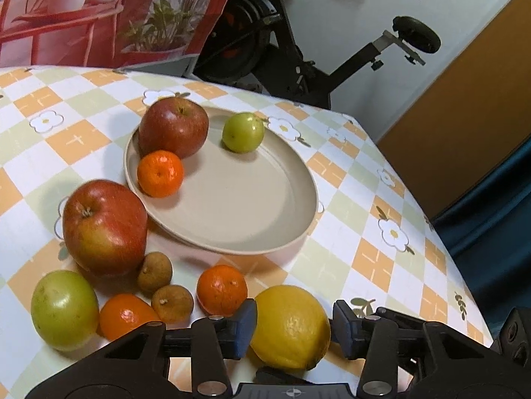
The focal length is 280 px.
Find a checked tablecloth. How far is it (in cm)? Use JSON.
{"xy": [375, 256], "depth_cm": 32.8}
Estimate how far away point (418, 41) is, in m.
0.749
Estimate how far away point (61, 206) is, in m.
0.167
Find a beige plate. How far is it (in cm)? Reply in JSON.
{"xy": [263, 226], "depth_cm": 26.2}
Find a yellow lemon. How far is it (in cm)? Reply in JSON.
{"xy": [291, 326], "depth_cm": 15.2}
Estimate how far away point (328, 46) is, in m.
1.135
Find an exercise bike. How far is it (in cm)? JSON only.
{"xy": [300, 61], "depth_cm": 87.5}
